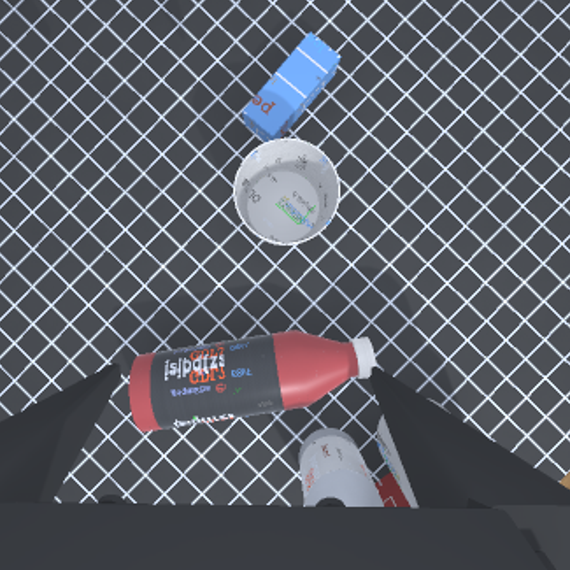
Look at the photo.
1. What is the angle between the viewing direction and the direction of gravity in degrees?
about 4 deg
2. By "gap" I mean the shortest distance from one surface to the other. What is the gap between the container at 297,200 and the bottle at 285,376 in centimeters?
about 6.7 cm
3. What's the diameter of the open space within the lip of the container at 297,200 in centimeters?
about 6.8 cm
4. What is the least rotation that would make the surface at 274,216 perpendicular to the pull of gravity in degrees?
about 0 deg
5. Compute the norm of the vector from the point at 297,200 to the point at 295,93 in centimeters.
about 8.4 cm
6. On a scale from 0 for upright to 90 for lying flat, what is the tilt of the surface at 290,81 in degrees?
about 90 deg
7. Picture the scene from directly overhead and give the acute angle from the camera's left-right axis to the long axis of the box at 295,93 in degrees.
about 50 deg
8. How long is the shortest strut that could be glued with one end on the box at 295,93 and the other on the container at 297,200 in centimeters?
about 1.8 cm
